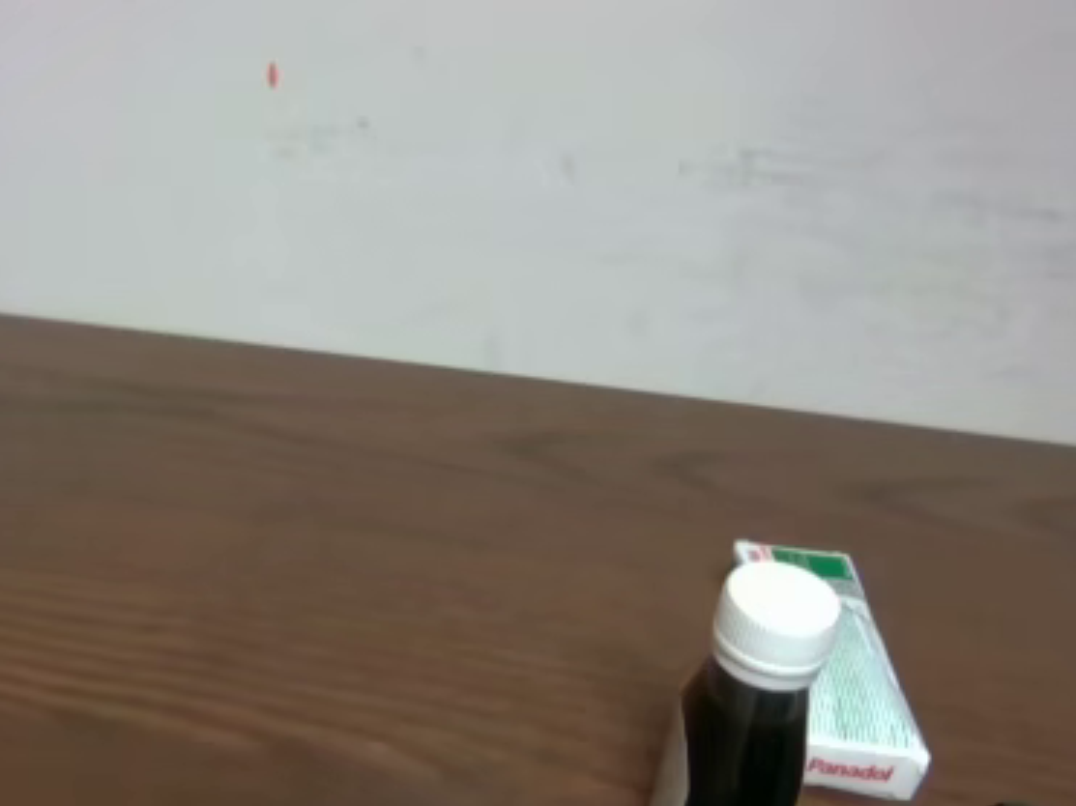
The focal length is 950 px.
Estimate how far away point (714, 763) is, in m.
0.249
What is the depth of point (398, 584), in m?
0.419
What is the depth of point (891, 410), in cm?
60.6
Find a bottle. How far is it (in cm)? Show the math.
Position in the image: (729, 784)
Edges: (670, 728), (801, 768)
Span in the image = sqrt((801 - 670)^2 + (768 - 728)^2) = 137 px
True span: about 3.6 cm
Depth = focal length * true span / span in the image = 950 * 3.6 / 137 = 25.0 cm
